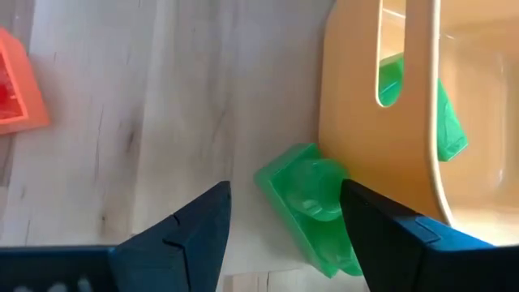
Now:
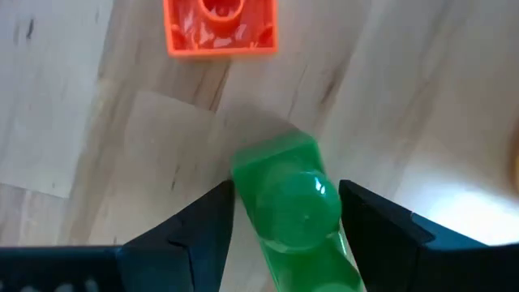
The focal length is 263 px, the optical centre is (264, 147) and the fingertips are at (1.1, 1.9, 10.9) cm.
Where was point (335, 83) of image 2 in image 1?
[135, 131]
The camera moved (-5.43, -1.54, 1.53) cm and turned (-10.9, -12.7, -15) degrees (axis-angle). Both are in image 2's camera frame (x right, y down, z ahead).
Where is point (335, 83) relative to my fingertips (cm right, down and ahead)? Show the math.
In image 1: (135, 131)
Lens distortion: small
Without the rotation = (135, 131) rotated by (10.9, 12.7, 15) degrees = (212, 58)
Parallax in x = 212 - 335 = -123 px
Pixels from centre = 212 - 264 = -52 px
Depth = (focal length * move right - pixels from centre * move ahead) / parallax = (263 * (-5.43) - (-52) * 1.53) / (-123) = (-1428.09 - (-79.56)) / (-123) = -1348.53 / (-123) = 11.0 cm
Right of the camera = (x - centre x) * depth / focal length = (335 - 264) * 11.0 / 263 = 3.0 cm
Down from the camera = (y - centre y) * depth / focal length = (83 - 147) * 11.0 / 263 = -2.7 cm
Offset = (right, down, depth) - fingertips = (3.0, -2.7, 11.0) - (1.1, 1.9, 10.9) = (1.9, -4.6, 0.1) cm
Between the fingers? no
